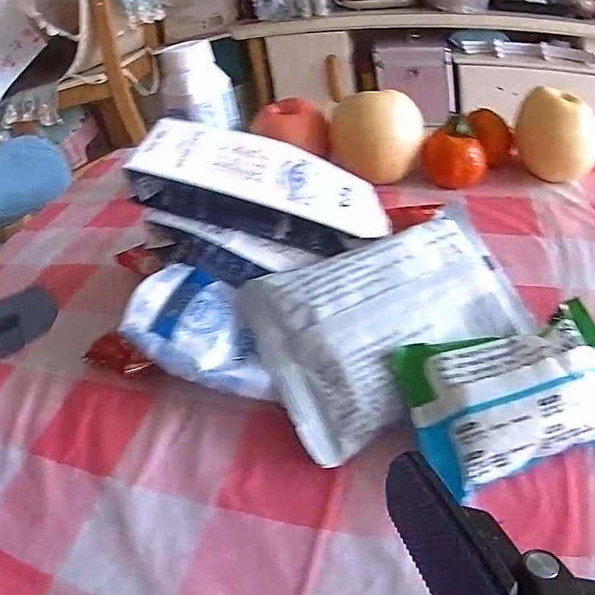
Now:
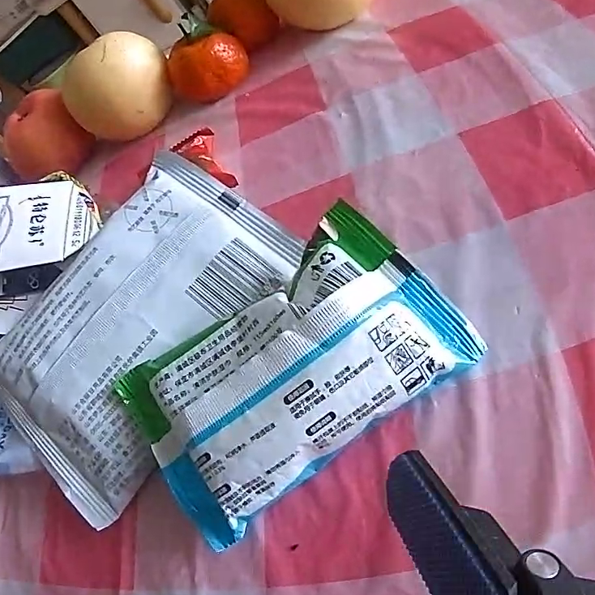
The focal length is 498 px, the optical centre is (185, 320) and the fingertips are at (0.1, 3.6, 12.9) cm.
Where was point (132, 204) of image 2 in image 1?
[430, 227]
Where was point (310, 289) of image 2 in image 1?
[558, 341]
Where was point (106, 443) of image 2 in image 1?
[365, 394]
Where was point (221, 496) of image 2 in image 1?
[472, 459]
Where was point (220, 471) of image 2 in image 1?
[481, 439]
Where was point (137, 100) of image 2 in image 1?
[396, 155]
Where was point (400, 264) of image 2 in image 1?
out of view
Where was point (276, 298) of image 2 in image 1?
[536, 338]
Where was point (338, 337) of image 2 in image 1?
[578, 375]
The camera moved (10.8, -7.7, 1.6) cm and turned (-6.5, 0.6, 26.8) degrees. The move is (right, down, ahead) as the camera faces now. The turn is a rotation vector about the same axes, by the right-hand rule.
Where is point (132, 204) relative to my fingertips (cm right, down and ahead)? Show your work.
Match in image 1: (430, 227)
Lens distortion: too large to triangulate
Depth by eye ≈ 21.4 cm
Right of the camera = (x − centre x) × depth / focal length = (132 − 185) × 21.4 / 498 = -2.3 cm
Down from the camera = (y − centre y) × depth / focal length = (204 − 320) × 21.4 / 498 = -5.0 cm
Offset = (right, down, depth) − fingertips = (-2.3, -5.0, 21.4) − (0.1, 3.6, 12.9) = (-2.4, -8.6, 8.5) cm
If I closed now, would that point be between the fingertips? no
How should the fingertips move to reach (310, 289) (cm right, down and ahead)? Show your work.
Match in image 1: (558, 341)
Lens distortion: too large to triangulate
Depth by eye ≈ 15.8 cm
Right of the camera = (x − centre x) × depth / focal length = (310 − 185) × 15.8 / 498 = 4.0 cm
Down from the camera = (y − centre y) × depth / focal length = (289 − 320) × 15.8 / 498 = -1.0 cm
Offset = (right, down, depth) − fingertips = (4.0, -1.0, 15.8) − (0.1, 3.6, 12.9) = (3.9, -4.6, 2.9) cm
If I closed now, would that point be between the fingertips? no
